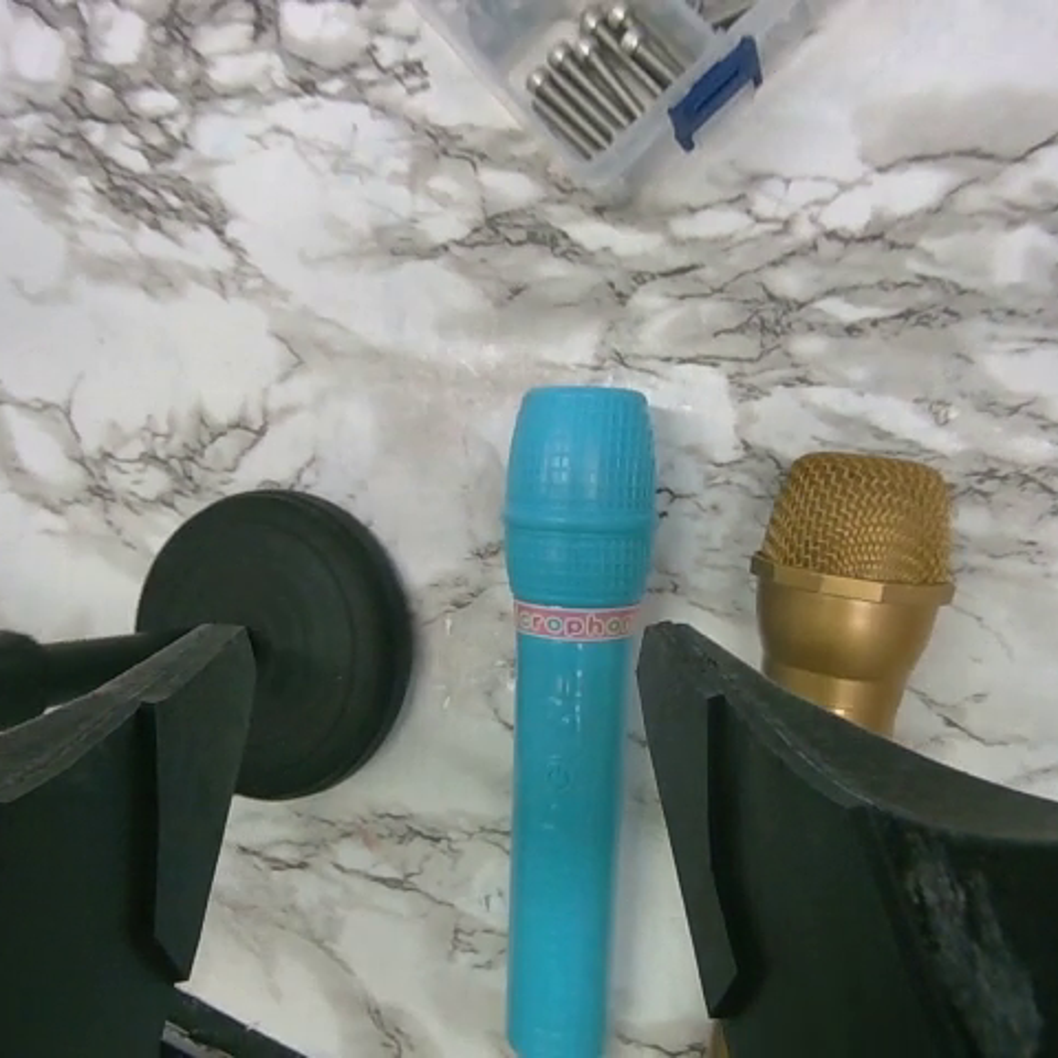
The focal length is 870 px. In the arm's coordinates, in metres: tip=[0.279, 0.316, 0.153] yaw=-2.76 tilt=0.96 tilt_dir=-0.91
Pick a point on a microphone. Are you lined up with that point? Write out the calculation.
Microphone: pixel (854, 556)
Spot straight below the gripper: (583, 615)
Gap right in the image ≈ 0.069 m
Gap up in the image ≈ 0.016 m
Image right, in the arm's axes = (cos(yaw), sin(yaw)) = (cos(-2.76), sin(-2.76)) = (-0.928, -0.372)
Image up, in the arm's axes = (-sin(yaw), cos(yaw)) = (0.372, -0.928)
Move = gap right * image right + gap up * image up = 0.069 * (-0.928, -0.372) + 0.016 * (0.372, -0.928) = (-0.058, -0.041) m
New position = tip + move = (0.279, 0.316) + (-0.058, -0.041) = (0.221, 0.275) m
Distance to move = sqrt((-0.058)^2 + (-0.041)^2) = 0.071 m
Lined up (within 0.02 m)? 0.071 >= 0.02, so no
